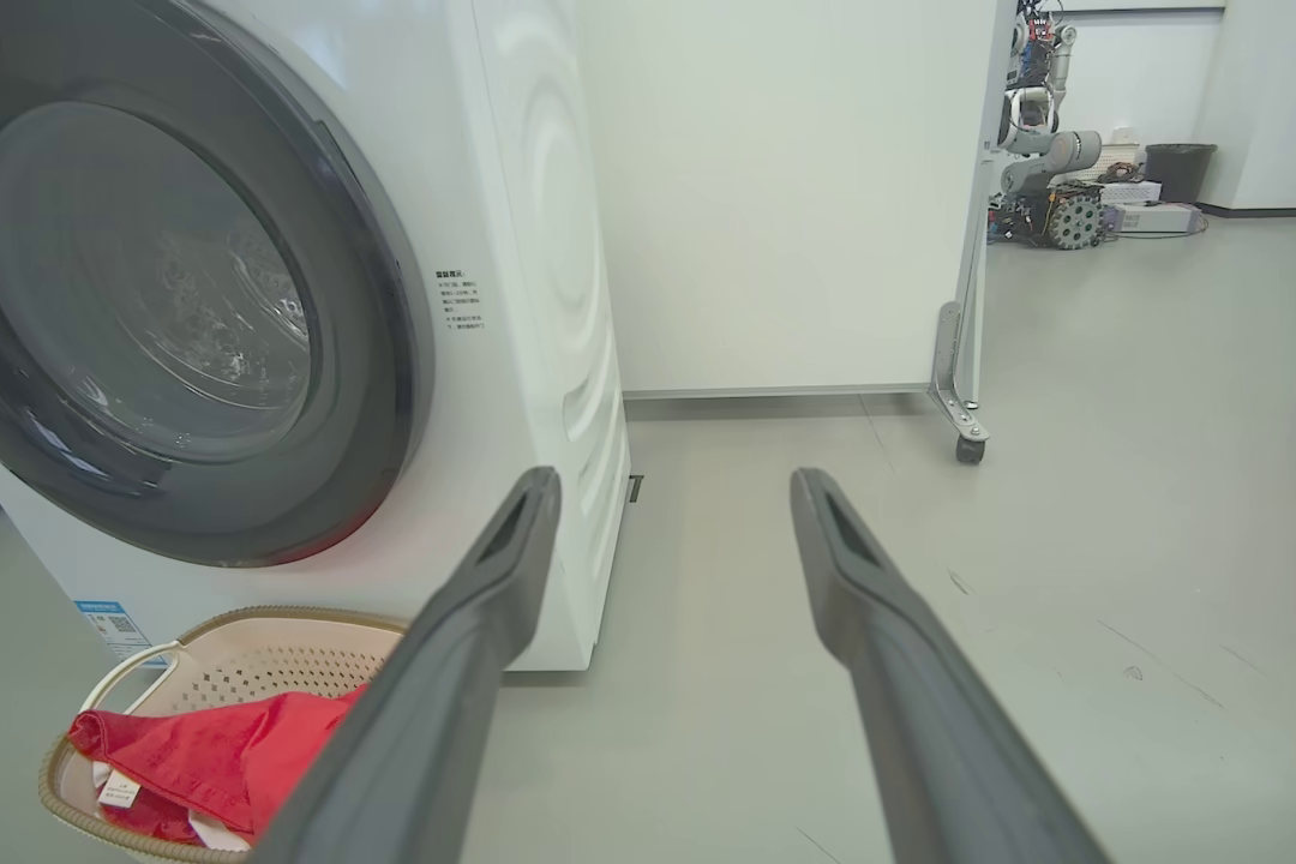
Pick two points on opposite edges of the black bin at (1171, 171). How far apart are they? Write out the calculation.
Real span ≈ 24.1 cm
Endpoints: (1144, 170), (1204, 173)
Span in the image = √((1204 - 1144)² + (173 - 170)²) = 60 px
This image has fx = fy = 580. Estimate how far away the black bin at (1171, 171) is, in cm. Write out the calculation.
Distance = focal length · real span / span in the image = 580 · 24.1 / 60 = 233.0 cm
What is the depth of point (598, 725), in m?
0.645
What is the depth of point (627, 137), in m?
0.967
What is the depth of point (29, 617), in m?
0.893
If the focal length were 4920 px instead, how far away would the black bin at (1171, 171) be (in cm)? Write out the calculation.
Distance = focal length · real span / span in the image = 4920 · 24.1 / 60 = 1976.2 cm
